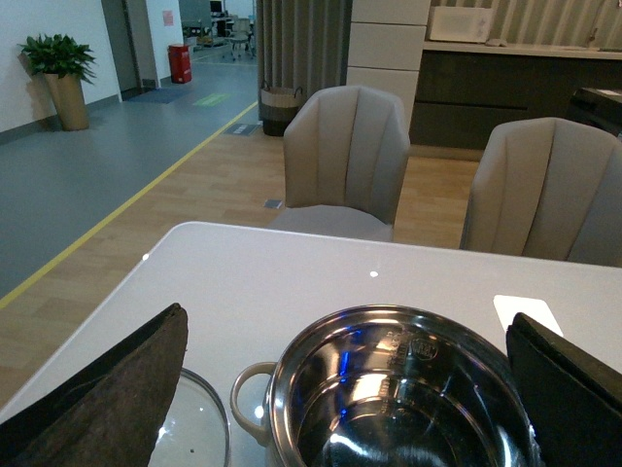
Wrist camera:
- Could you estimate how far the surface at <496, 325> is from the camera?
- I'd estimate 24.5 in.
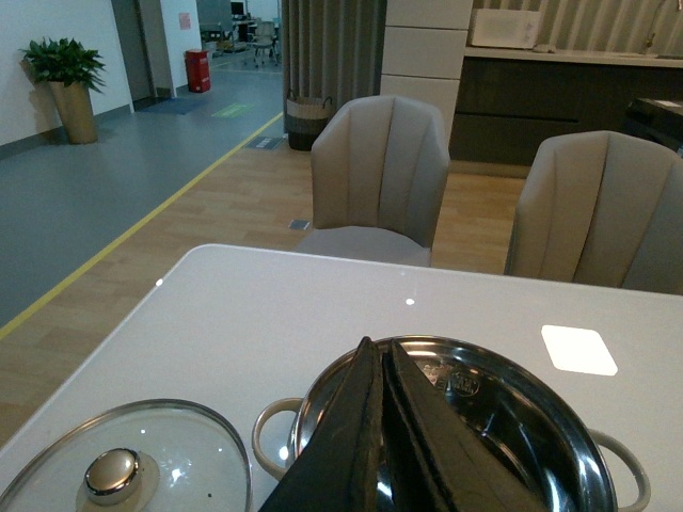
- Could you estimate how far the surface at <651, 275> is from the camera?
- I'd estimate 44.5 in.
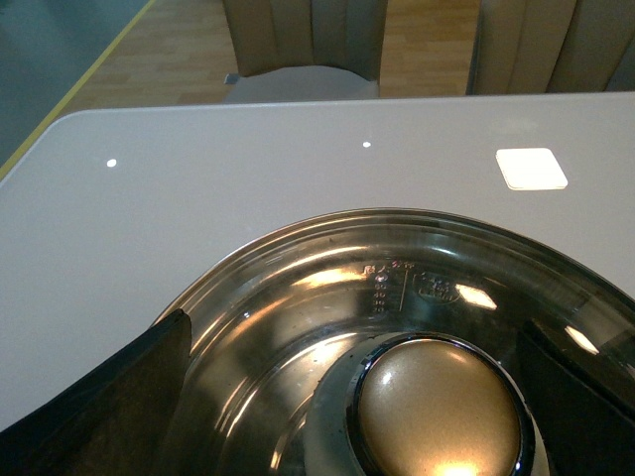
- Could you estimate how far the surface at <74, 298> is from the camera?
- I'd estimate 14.7 in.
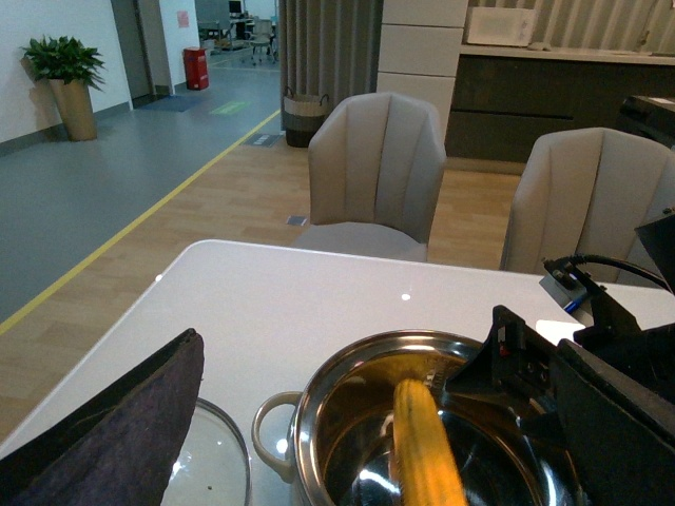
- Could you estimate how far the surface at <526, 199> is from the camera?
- I'd estimate 42.8 in.
